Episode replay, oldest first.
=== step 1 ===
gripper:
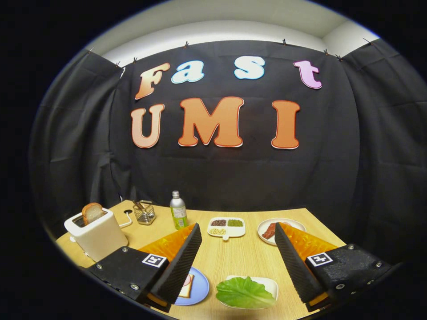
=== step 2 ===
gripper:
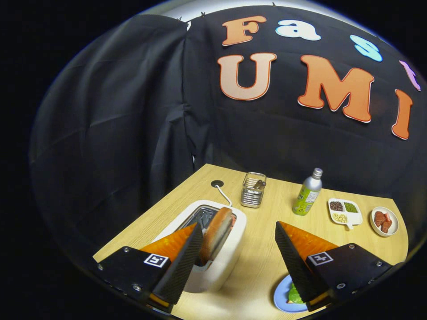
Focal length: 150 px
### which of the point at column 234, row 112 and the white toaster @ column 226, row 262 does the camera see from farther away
the point at column 234, row 112

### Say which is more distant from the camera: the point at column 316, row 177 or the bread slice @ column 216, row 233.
the point at column 316, row 177

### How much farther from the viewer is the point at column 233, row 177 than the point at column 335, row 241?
420 millimeters

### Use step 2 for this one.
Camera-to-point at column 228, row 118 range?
817 millimeters

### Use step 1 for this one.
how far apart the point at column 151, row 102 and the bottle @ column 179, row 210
819 millimeters

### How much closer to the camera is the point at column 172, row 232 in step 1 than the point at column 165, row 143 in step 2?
324 millimeters

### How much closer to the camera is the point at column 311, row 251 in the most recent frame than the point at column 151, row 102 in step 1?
818 millimeters

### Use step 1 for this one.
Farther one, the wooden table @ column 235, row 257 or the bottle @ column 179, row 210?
the bottle

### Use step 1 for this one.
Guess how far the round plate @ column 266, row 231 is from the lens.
499 millimeters

